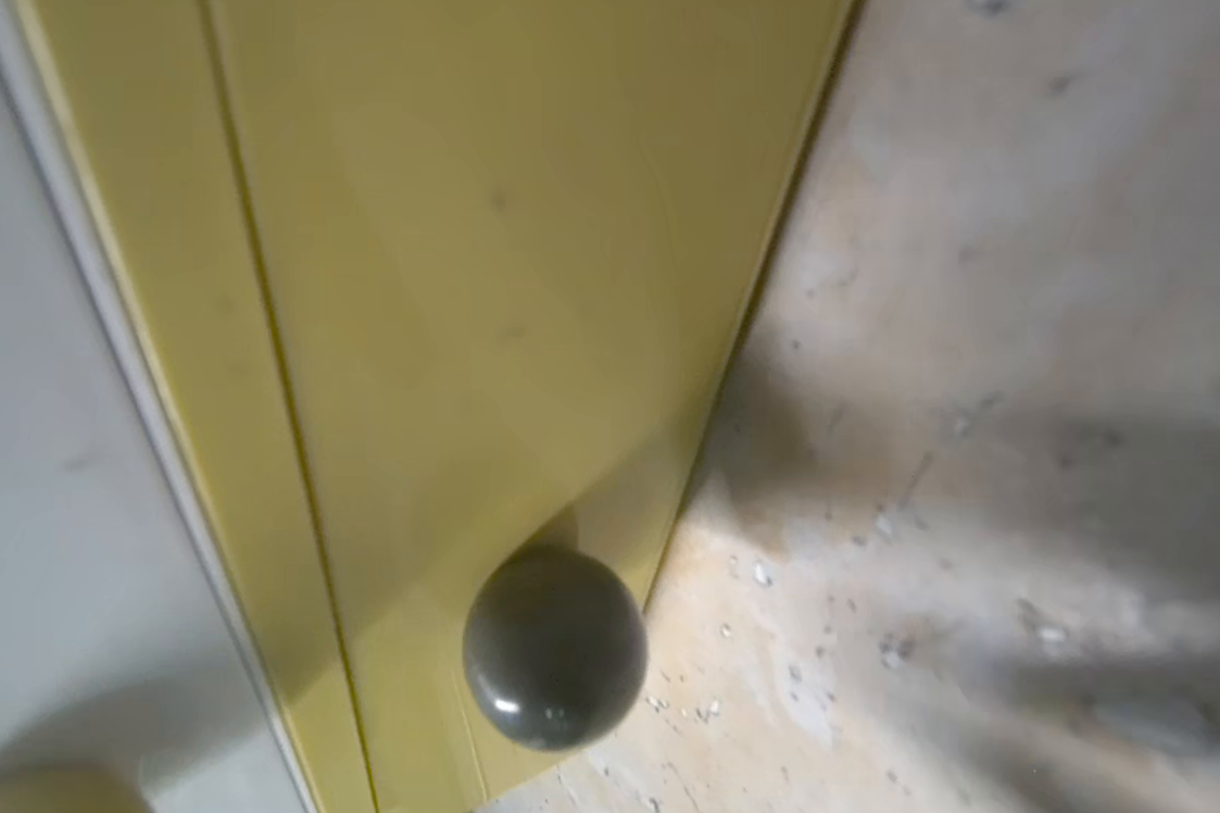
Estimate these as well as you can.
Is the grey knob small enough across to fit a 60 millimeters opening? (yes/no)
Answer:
Yes.
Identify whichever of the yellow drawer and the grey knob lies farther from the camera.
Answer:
grey knob
